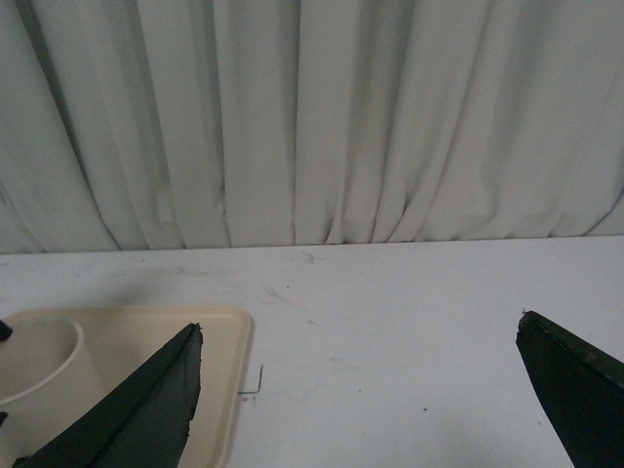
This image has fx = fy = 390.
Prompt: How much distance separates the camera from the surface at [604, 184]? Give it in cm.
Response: The depth is 58.2cm.

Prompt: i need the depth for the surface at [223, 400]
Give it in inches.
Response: The depth is 15.1in.

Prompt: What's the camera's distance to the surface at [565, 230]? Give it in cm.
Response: That's 64.2cm.

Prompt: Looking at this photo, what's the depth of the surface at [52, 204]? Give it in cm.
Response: About 55.1cm from the camera.

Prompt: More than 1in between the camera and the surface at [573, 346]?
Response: Yes

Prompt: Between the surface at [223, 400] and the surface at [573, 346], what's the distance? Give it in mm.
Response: It's about 361mm.

